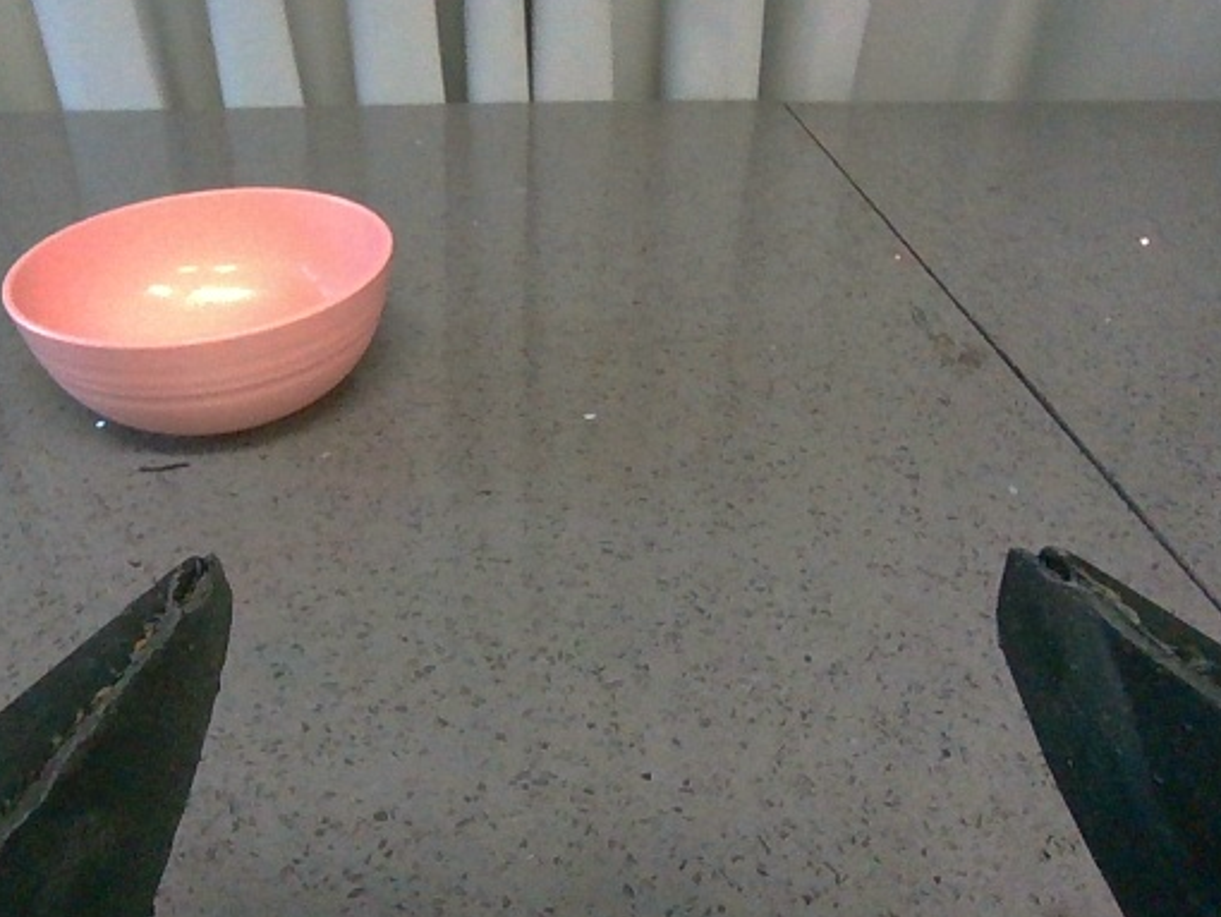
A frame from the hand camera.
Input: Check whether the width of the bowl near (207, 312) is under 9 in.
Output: Yes
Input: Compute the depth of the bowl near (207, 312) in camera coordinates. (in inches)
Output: Approximately 15.8 in
